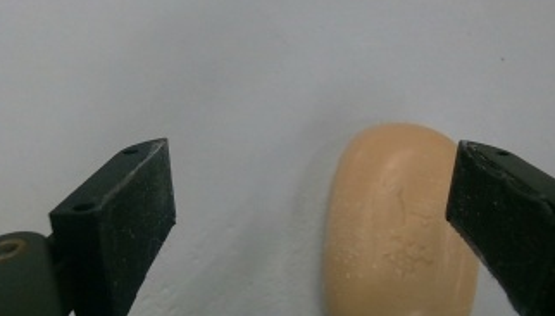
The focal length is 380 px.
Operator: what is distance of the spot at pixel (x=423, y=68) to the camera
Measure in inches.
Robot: Maybe 7.1 in.
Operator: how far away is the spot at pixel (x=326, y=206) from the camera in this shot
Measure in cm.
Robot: Close to 16.5 cm.
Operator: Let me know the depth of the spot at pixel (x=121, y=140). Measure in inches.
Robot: Approximately 7.0 in.
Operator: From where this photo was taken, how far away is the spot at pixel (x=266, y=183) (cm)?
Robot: It's roughly 16.9 cm from the lens.
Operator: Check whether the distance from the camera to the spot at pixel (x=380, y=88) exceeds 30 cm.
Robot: No
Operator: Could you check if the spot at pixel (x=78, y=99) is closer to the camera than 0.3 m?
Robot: Yes
